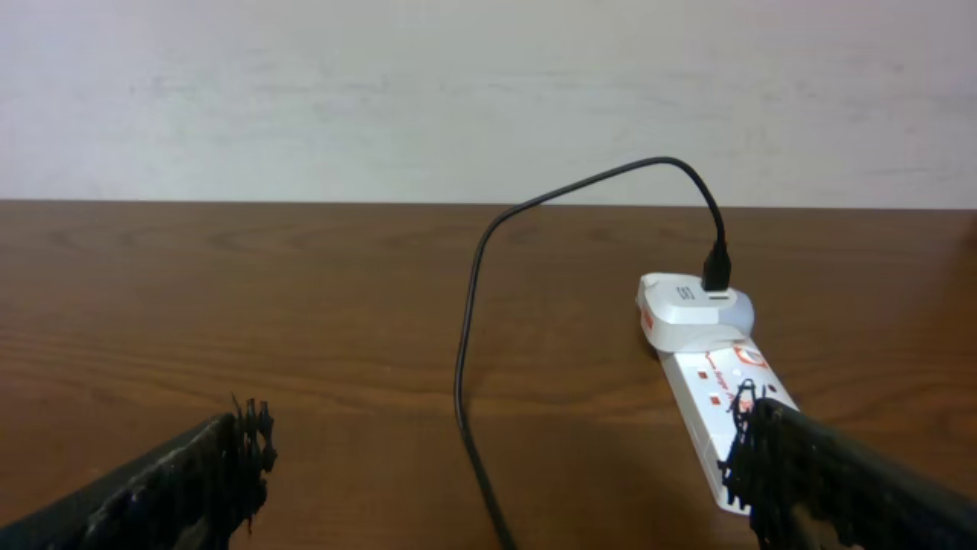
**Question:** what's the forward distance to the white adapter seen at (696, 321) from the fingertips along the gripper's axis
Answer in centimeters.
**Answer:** 21.1 centimeters

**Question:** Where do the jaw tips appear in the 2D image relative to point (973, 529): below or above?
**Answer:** Above

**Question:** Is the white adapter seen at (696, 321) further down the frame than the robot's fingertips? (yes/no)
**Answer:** No

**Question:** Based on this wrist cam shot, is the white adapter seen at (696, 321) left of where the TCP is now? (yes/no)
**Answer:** No

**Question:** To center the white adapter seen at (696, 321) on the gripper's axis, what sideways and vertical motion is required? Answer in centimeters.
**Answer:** Right by 13.8 centimeters and down by 9.3 centimeters

